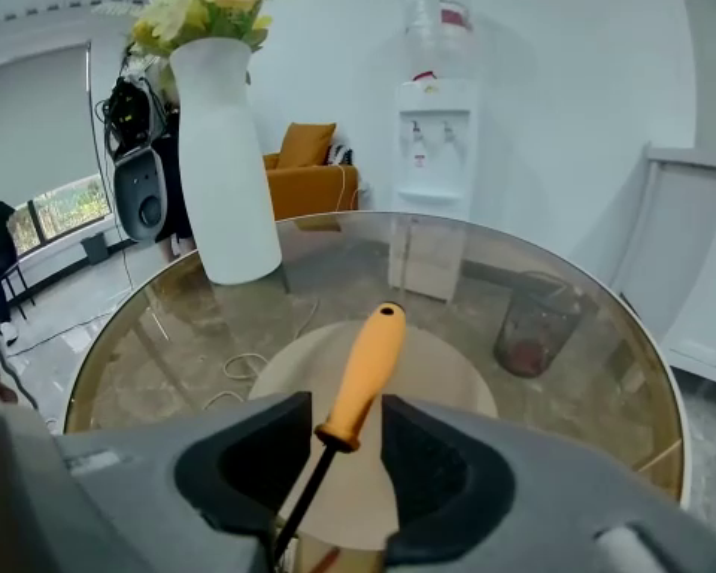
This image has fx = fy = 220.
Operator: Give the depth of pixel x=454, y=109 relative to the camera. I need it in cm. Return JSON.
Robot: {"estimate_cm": 60.0}
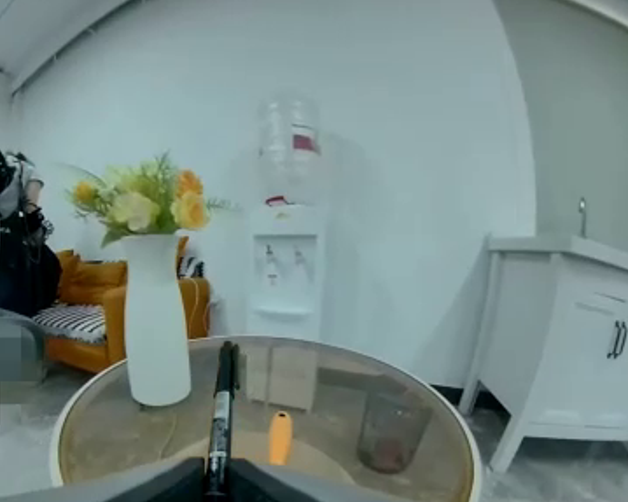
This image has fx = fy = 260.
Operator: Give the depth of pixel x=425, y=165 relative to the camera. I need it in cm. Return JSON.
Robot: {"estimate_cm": 130.3}
